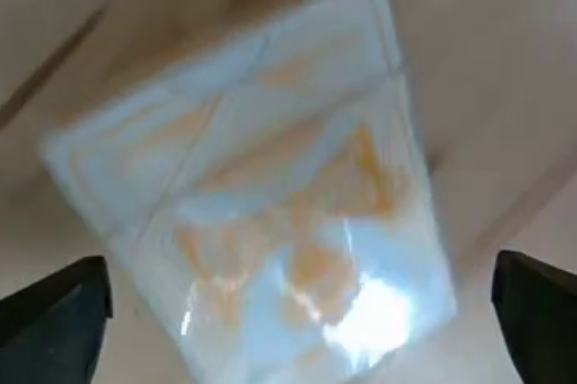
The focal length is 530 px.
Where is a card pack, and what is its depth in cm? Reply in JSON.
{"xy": [265, 280], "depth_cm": 11.1}
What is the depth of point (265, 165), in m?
0.10
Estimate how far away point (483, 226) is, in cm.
16.3
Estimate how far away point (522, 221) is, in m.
0.17
